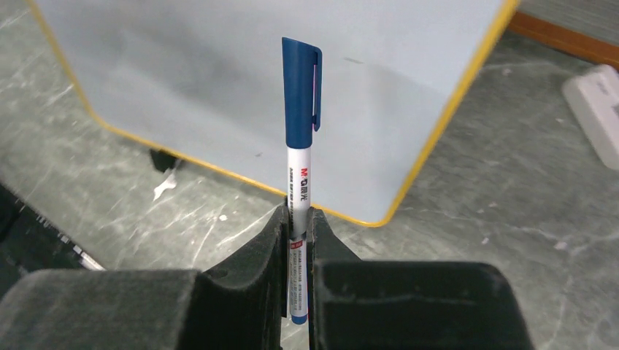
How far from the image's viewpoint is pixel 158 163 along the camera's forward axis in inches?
13.86

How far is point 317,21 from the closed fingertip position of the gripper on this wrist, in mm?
117

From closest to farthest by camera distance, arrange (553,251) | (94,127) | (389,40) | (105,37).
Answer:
1. (389,40)
2. (105,37)
3. (553,251)
4. (94,127)

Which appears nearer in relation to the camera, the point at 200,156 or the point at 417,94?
the point at 417,94

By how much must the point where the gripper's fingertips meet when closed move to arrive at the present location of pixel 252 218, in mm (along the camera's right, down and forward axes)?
(-67, 33, 216)

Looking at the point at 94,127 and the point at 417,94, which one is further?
the point at 94,127

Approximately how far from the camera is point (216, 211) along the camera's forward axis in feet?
1.214

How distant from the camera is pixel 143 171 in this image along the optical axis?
0.384 meters

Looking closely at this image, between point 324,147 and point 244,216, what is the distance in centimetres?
15.3

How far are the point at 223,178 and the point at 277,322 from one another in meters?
0.295

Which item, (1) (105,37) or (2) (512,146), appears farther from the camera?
(2) (512,146)

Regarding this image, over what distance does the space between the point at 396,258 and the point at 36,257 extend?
1.429 feet

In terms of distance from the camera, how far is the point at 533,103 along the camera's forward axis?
34.2 centimetres

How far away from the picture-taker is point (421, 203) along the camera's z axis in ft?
1.135

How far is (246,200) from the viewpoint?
367 millimetres

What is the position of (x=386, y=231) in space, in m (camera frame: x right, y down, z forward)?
(0.078, 0.064, 0.348)

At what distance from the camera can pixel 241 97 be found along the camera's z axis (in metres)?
0.254

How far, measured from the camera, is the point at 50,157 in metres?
0.400

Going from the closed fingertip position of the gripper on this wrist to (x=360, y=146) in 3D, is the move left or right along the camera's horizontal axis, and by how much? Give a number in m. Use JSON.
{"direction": "right", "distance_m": 0.041}

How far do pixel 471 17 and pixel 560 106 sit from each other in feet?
0.846

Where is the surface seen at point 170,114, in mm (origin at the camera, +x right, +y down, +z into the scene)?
(-139, -56, 302)

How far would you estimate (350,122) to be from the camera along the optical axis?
0.774 ft

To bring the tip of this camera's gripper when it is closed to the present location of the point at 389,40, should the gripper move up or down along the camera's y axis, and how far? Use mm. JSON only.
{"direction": "up", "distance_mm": 96}

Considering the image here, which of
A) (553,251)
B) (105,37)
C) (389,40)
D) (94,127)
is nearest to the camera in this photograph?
(389,40)

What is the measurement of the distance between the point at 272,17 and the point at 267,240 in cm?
15.2

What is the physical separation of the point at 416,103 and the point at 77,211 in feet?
1.365

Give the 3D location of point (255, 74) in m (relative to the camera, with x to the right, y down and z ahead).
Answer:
(-0.044, -0.073, 0.233)
